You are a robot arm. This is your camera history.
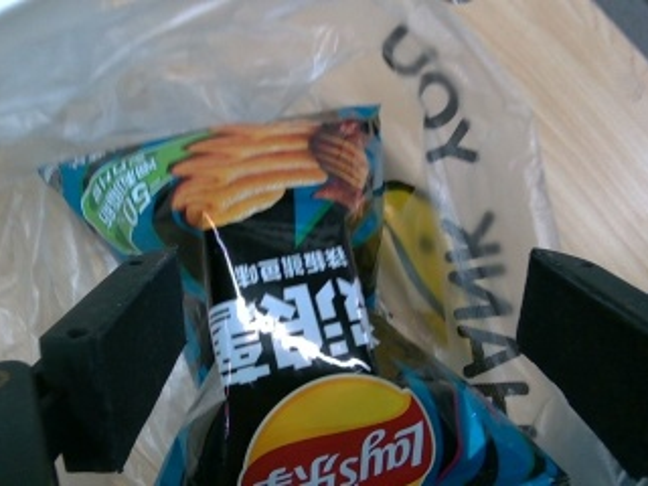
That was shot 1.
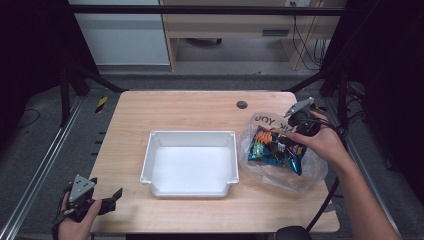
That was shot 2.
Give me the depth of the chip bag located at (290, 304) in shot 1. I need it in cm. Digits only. 12.7
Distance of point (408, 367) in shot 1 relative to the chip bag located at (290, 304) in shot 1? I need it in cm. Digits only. 4.5
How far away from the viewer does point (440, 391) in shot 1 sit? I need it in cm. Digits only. 14.4
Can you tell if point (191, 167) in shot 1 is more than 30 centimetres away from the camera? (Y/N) N
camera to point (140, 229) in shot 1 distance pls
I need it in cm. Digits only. 15.6
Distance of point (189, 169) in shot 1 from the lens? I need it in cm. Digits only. 15.3
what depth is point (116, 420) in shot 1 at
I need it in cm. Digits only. 6.7
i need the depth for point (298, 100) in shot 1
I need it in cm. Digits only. 21.8
